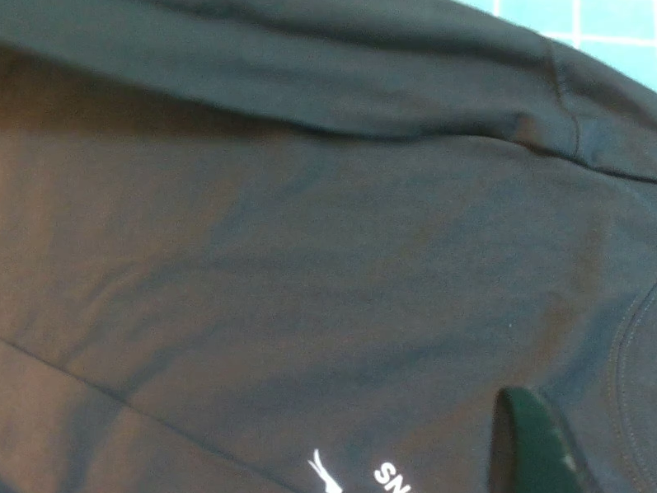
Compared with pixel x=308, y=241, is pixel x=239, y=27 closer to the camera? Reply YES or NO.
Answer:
NO
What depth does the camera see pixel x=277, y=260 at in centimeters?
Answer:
38.0
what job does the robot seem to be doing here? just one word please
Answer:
folding
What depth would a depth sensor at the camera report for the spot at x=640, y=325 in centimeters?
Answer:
35.4
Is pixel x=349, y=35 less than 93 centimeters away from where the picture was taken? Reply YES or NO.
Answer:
YES
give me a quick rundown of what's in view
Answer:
a dark piece of fabric, probably a garment, fills nearly the whole view, with visible seams and a fold running across the top. there's a bit of white printing at the bottom edge, next to a dark green gripper finger. a teal surface with white grid lines shows in the top right corner.
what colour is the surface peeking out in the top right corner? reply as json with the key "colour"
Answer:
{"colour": "teal"}
